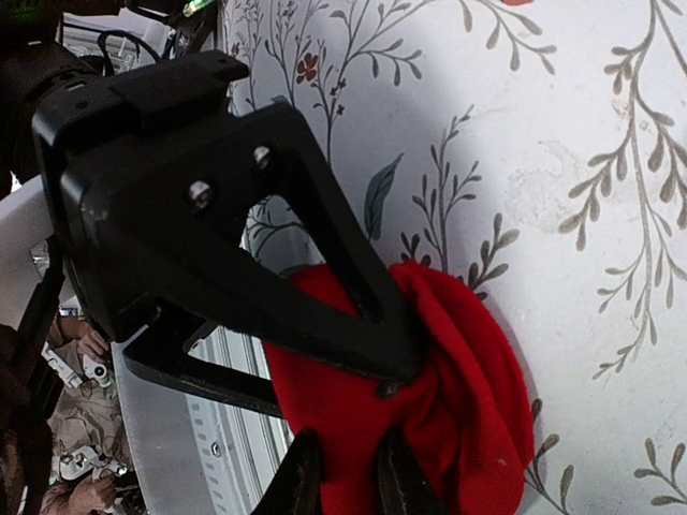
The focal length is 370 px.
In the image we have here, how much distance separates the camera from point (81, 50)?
0.485 m

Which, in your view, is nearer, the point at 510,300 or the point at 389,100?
the point at 510,300

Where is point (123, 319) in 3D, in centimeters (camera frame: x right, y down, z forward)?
(-6.7, 2.0, 9.6)

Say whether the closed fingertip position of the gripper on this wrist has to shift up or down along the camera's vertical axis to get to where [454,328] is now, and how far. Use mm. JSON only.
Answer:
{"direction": "up", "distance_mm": 33}

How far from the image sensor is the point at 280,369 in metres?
0.095

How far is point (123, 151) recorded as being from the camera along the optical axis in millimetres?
65

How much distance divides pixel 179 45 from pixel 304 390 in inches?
11.65

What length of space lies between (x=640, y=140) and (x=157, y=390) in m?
0.385

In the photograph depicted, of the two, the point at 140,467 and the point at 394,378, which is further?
the point at 140,467

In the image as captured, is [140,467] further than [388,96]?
Yes

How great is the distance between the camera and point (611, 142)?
0.066m

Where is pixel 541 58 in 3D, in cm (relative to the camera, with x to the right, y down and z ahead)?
(5.2, -5.2, 7.7)

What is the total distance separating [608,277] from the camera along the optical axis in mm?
68

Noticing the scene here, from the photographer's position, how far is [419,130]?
4.17 inches

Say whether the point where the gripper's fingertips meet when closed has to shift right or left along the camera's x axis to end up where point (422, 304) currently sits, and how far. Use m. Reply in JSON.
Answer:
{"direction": "right", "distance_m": 0.019}

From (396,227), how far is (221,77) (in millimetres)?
68

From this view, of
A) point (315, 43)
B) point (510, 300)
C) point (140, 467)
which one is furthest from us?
point (140, 467)

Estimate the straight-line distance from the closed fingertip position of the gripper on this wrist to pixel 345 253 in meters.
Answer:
0.053

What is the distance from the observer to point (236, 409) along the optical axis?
0.188 metres

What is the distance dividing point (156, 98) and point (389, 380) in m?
0.087

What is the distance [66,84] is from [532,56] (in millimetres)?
142

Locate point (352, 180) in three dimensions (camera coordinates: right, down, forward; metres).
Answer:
(0.003, -0.026, 0.126)

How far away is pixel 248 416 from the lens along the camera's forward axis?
17.9 cm

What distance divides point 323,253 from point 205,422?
0.186 m

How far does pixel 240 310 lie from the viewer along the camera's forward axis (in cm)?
7.1

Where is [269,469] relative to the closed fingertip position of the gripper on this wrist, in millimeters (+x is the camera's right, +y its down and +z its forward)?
(-40, 59, 72)

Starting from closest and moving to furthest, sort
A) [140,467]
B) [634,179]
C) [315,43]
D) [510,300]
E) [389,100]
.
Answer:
[634,179] → [510,300] → [389,100] → [315,43] → [140,467]
